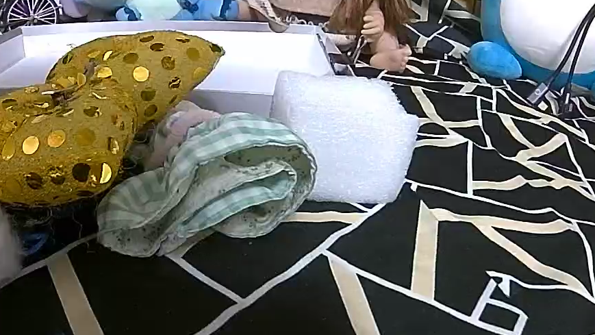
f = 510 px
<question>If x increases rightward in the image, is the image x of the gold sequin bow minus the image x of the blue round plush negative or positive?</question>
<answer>negative</answer>
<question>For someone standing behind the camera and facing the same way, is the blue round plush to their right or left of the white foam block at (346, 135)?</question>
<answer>right</answer>
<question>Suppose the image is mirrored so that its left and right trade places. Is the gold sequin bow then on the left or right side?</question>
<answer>right</answer>
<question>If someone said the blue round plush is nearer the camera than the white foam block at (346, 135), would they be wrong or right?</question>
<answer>wrong</answer>
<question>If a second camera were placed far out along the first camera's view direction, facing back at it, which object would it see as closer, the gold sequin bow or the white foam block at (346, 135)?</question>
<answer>the white foam block</answer>
